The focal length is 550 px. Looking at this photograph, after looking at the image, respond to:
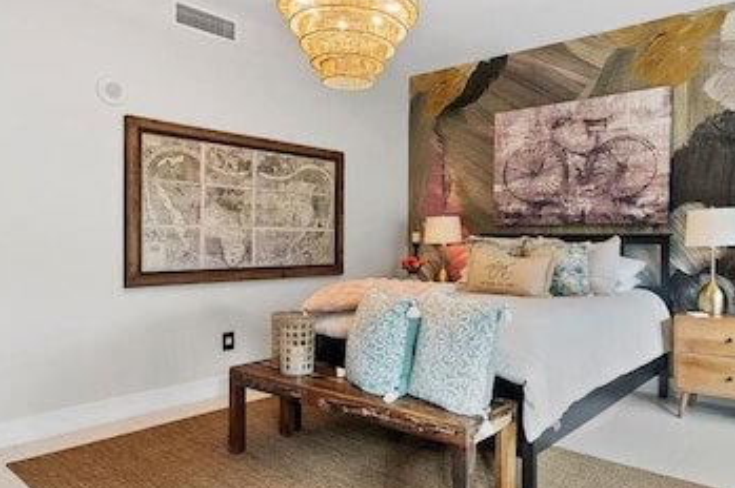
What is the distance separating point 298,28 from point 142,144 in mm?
1691

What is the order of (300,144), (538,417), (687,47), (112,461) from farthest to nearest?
(300,144), (687,47), (112,461), (538,417)

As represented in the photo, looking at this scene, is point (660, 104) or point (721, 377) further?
point (660, 104)

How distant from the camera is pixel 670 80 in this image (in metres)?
3.66

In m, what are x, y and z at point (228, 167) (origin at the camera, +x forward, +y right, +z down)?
(4.13, -0.94, -0.55)

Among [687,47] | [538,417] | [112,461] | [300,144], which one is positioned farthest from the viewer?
[300,144]

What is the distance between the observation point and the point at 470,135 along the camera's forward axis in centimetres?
495

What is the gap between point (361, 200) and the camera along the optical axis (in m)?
5.11

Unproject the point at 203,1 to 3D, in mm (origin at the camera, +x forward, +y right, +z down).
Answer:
(3951, -1065, -1644)

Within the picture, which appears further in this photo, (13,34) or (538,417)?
(13,34)

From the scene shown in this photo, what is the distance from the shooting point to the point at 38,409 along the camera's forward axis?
337 centimetres

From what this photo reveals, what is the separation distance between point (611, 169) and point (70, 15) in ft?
11.9

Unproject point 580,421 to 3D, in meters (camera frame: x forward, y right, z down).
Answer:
(2.56, 1.04, 0.86)

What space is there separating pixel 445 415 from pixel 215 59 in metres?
3.07

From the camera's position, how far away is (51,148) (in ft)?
11.2

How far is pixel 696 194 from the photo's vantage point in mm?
3562

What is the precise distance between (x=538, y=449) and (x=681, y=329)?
1613mm

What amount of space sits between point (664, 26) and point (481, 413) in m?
3.21

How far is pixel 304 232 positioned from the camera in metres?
4.62

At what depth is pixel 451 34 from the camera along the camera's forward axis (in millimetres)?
4282

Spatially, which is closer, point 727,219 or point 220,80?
point 727,219

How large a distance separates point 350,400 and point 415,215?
3278 millimetres

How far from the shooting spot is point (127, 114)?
368 cm
